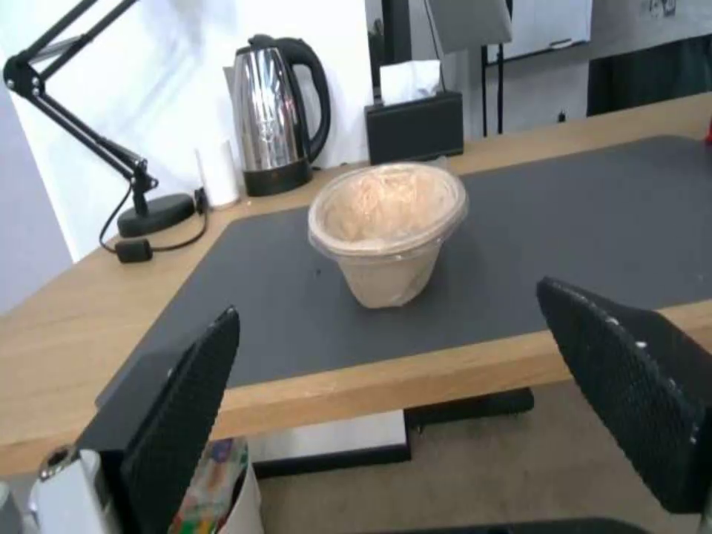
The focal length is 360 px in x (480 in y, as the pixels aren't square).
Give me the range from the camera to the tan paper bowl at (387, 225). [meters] 0.413 m.
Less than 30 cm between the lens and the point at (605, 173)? No.
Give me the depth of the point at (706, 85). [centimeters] 105.7 cm.
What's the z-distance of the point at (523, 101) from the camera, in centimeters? 305.1 cm.
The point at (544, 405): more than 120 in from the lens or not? No.
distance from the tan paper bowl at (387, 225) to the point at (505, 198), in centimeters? 20.5 cm.
